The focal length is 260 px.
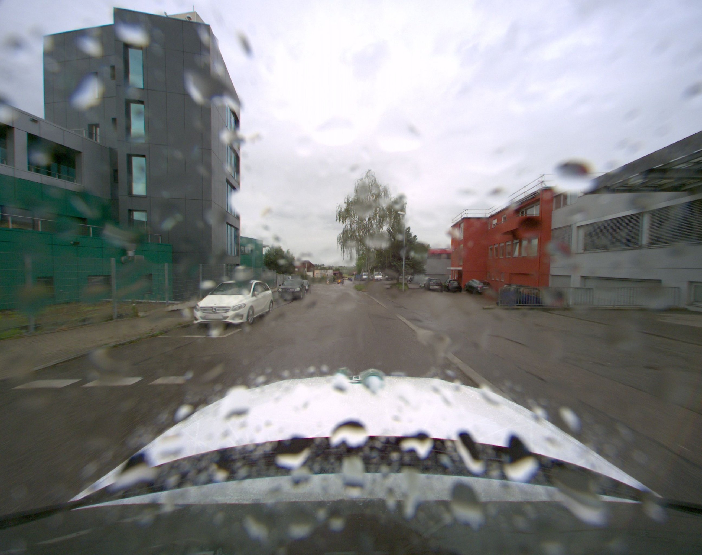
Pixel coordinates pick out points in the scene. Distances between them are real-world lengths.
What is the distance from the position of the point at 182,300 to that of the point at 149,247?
31.4 ft

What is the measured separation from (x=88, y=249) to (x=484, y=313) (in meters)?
21.4

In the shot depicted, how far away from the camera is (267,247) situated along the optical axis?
59686 millimetres

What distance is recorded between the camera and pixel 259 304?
10.2m

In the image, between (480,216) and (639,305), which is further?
(480,216)

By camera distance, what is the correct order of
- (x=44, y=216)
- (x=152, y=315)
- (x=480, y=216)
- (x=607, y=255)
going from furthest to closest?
(x=480, y=216)
(x=44, y=216)
(x=607, y=255)
(x=152, y=315)

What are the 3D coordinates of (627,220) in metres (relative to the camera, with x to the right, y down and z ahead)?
(15.11, -3.02, 14.62)

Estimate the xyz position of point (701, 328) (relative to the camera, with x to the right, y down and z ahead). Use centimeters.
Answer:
(993, 148, 755)

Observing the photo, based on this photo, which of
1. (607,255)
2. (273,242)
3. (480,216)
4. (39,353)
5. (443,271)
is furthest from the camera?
(273,242)

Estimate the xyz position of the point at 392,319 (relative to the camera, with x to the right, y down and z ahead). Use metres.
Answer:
(1.38, 1.62, 9.97)

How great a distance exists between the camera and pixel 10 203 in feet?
51.9

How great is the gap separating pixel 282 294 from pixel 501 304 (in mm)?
14455

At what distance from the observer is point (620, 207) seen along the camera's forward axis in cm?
1492

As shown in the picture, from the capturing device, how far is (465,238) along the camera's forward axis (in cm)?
3474

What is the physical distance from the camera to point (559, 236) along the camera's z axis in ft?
67.0

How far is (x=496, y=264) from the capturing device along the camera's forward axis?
31.2 m

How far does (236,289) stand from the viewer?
896 cm

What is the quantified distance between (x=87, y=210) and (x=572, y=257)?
3605 centimetres

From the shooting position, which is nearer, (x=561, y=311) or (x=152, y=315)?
(x=152, y=315)

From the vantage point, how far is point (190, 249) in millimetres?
20957

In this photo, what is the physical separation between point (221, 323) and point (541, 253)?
78.1ft

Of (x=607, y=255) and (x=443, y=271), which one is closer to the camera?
(x=607, y=255)

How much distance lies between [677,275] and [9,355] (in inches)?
886
